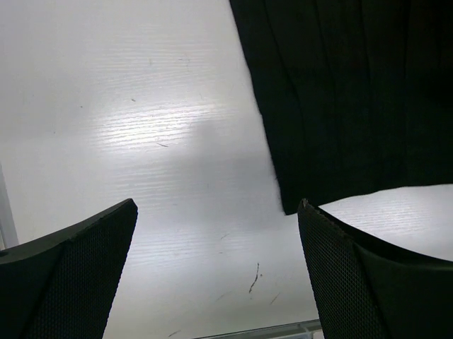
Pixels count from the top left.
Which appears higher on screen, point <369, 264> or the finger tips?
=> The finger tips.
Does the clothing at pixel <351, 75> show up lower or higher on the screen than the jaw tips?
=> Higher.
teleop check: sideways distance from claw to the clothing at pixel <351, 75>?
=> Right: 0.142 m.
